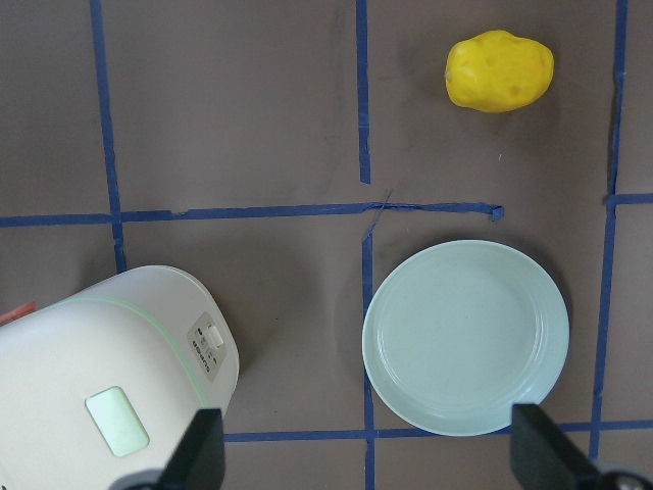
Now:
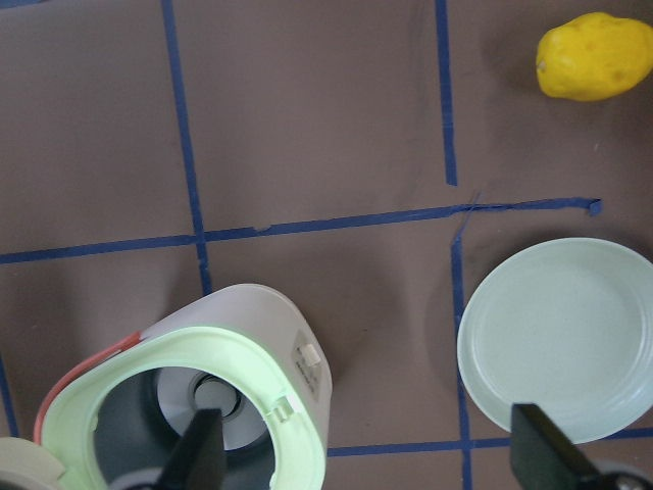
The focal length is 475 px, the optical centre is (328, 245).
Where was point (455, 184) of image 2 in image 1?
[368, 182]
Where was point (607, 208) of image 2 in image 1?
[508, 215]
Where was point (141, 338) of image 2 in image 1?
[36, 308]
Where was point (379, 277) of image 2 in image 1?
[292, 267]
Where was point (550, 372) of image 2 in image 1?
[449, 366]
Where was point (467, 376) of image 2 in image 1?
[371, 367]
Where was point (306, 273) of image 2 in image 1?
[222, 259]
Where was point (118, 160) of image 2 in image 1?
[37, 135]
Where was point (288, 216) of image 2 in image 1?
[206, 203]
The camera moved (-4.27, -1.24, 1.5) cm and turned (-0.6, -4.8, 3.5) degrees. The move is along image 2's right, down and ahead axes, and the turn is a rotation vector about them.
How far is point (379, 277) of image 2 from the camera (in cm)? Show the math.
Match in image 1: (292, 267)
Lens distortion: small
Corrected for the turn = (292, 267) rotated by (0.6, 4.8, -3.5) degrees = (333, 263)
Shift in x = 333 - 379 = -46 px
Pixels from centre = 333 - 328 = 5 px
Depth = (focal length * move right - pixels from centre * move ahead) / shift = (475 * (-4.27) - 5 * 1.5) / (-46) = (-2028.25 - 7.5) / (-46) = -2035.75 / (-46) = 44.3 cm
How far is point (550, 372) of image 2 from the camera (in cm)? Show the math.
Match in image 1: (449, 366)
Lens distortion: small
Corrected for the turn = (449, 366) rotated by (0.6, 4.8, -3.5) degrees = (499, 355)
Shift in x = 499 - 550 = -51 px
Pixels from centre = 499 - 328 = 171 px
Depth = (focal length * move right - pixels from centre * move ahead) / shift = (475 * (-4.27) - 171 * 1.5) / (-51) = (-2028.25 - 256.5) / (-51) = -2284.75 / (-51) = 44.8 cm
